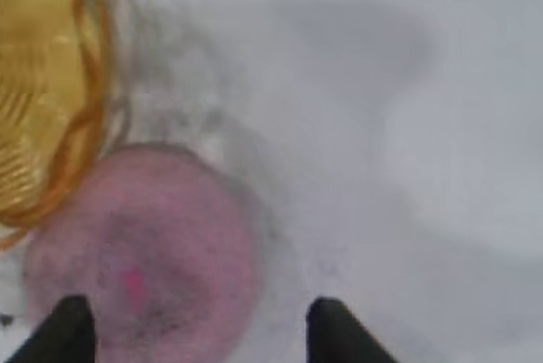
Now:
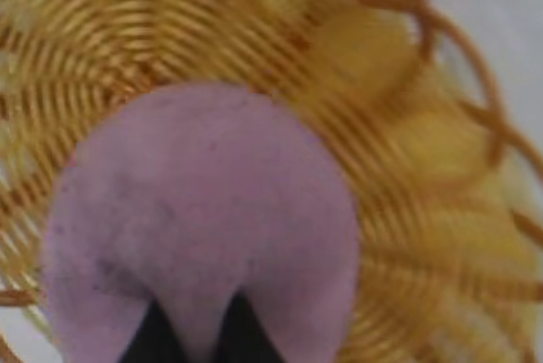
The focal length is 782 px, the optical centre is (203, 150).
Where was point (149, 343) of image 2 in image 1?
on the gripper
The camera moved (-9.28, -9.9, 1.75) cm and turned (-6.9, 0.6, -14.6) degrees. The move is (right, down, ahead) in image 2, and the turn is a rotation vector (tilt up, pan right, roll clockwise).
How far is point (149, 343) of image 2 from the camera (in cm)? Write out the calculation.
Same point in image 1: it moves with the camera, so can't triangulate
Depth ≈ 10.3 cm
